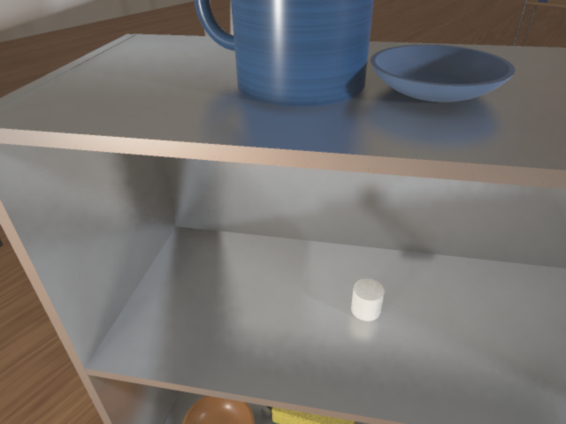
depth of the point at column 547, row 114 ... 23.0 centimeters
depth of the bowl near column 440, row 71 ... 27.8 centimeters
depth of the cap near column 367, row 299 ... 38.3 centimeters
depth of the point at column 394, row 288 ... 43.3 centimeters
